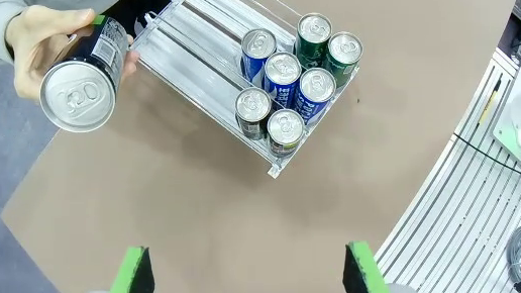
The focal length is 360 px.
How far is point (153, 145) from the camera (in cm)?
63.1
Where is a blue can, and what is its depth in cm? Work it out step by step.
Position in the image: (318, 85)
Opposite edges: (299, 86), (327, 103)
Size in pixels = √((327 - 299)² + (103 - 86)²) = 33 px
True size ≈ 4.6 cm
Depth = focal length · true size / size in pixels = 360 · 4.6 / 33 = 50.2 cm
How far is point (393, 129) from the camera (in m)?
0.624
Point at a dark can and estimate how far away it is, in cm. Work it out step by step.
Position in the image: (313, 29)
Opposite edges: (297, 37), (326, 44)
Size in pixels = √((326 - 297)² + (44 - 37)²) = 30 px
True size ≈ 4.5 cm
Depth = focal length · true size / size in pixels = 360 · 4.5 / 30 = 54.0 cm
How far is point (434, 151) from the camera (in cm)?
61.4
